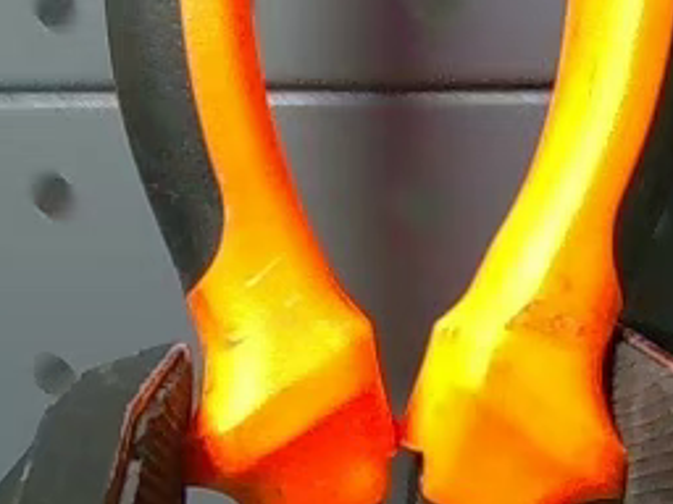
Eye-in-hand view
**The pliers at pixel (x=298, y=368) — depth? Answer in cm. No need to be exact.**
It's roughly 9 cm from the lens.

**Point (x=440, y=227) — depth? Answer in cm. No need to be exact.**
It's roughly 14 cm from the lens.

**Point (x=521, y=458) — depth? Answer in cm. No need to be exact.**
It's roughly 9 cm from the lens.

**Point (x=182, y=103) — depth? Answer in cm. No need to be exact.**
It's roughly 9 cm from the lens.

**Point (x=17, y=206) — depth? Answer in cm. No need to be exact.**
It's roughly 16 cm from the lens.

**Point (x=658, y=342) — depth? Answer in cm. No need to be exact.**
It's roughly 9 cm from the lens.

